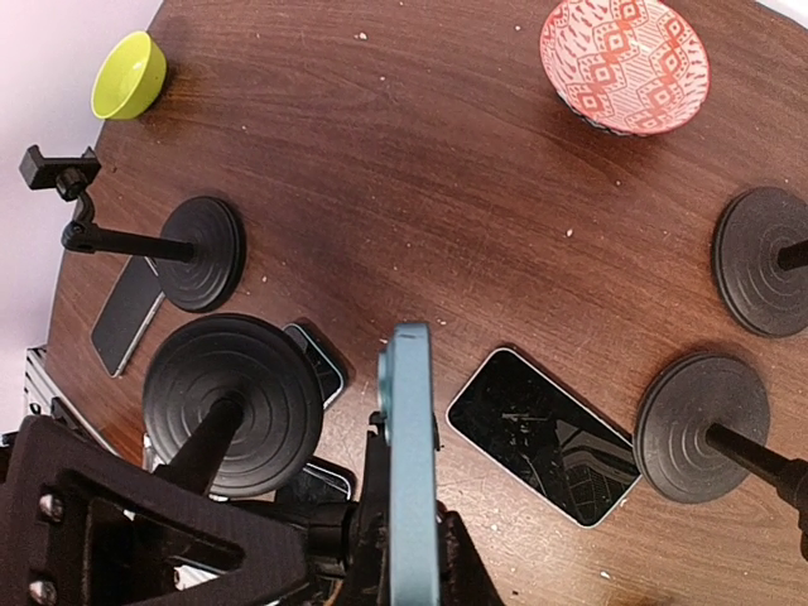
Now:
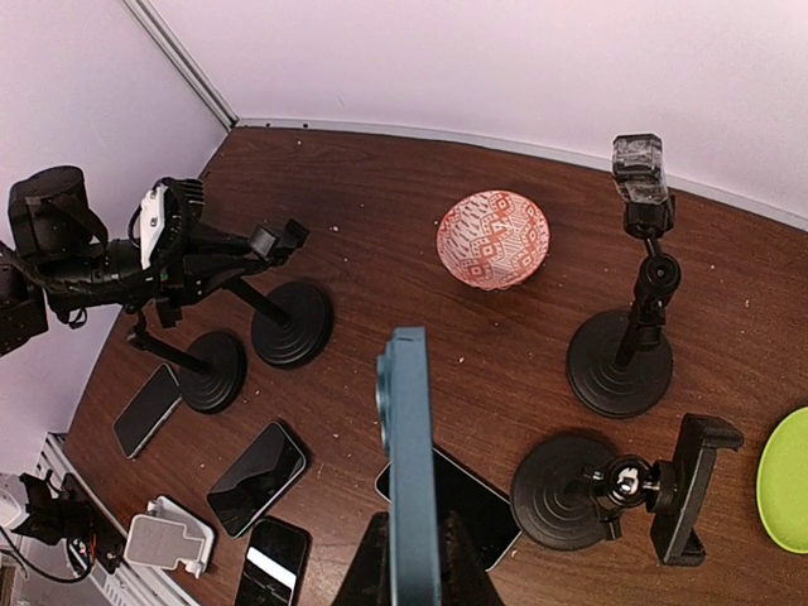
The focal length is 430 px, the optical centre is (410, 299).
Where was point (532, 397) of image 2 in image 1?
[665, 295]
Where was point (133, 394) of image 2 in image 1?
[107, 292]
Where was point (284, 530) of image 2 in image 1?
[320, 472]
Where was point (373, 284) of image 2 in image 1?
[427, 113]
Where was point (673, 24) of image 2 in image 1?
out of view
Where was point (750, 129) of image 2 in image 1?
out of view
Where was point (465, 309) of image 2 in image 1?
[572, 157]
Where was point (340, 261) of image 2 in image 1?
[373, 81]
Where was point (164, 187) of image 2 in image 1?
moved
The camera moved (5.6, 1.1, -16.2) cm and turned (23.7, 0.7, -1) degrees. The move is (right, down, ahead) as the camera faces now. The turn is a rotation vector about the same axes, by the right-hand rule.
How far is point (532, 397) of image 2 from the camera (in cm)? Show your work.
In image 1: (665, 295)
Lens distortion: too large to triangulate
Estimated depth ≈ 41.1 cm
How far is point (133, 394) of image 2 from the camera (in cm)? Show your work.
In image 1: (107, 292)
Lens distortion: too large to triangulate
Estimated depth ≈ 55.6 cm
